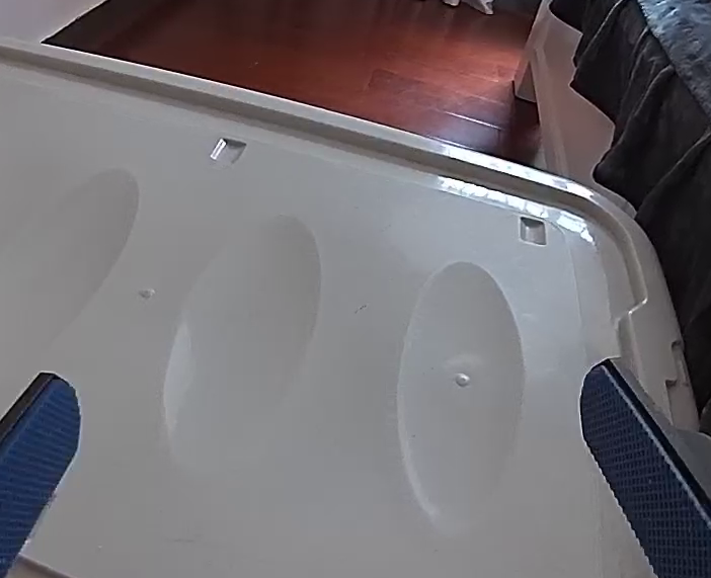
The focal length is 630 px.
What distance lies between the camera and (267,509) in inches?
9.95

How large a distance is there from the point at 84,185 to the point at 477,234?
0.261 meters

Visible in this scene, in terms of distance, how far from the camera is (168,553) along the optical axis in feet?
0.746

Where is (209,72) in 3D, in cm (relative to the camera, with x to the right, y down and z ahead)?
(-30.5, -44.6, 121.9)

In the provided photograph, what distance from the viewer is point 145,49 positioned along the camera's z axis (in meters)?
1.244

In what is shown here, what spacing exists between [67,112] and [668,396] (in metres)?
0.453

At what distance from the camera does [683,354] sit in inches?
14.52

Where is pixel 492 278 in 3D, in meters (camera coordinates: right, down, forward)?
(0.086, -0.005, 0.388)

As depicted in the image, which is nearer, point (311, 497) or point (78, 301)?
point (311, 497)

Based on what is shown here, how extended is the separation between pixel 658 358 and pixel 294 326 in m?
0.223

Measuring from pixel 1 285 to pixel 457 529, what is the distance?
0.852ft

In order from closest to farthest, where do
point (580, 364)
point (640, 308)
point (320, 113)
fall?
point (580, 364)
point (640, 308)
point (320, 113)

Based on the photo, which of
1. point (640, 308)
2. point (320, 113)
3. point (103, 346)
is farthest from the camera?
point (320, 113)

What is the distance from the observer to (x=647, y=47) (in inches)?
21.70

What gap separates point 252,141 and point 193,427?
23.6 cm

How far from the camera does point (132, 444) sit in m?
0.258

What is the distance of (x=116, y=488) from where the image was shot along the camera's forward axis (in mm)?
241

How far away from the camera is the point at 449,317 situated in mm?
359

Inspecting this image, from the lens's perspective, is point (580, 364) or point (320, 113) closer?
point (580, 364)

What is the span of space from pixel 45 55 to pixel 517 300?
41.9 centimetres

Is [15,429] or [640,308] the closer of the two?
[15,429]

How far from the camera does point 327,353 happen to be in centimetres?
32.2

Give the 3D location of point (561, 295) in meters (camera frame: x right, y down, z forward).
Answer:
(0.133, 0.006, 0.390)
